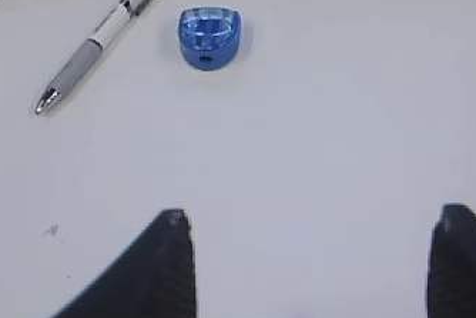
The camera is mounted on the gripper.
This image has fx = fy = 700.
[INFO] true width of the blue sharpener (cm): 4
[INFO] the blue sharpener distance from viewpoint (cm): 42
